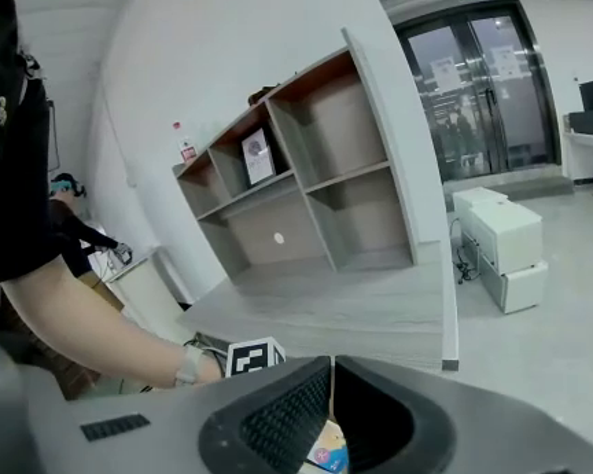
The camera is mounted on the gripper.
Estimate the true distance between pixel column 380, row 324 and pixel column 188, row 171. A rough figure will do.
Around 0.96 m
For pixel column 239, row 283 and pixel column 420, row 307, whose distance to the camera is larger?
Pixel column 239, row 283
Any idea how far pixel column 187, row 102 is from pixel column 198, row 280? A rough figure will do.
Around 1.30 m
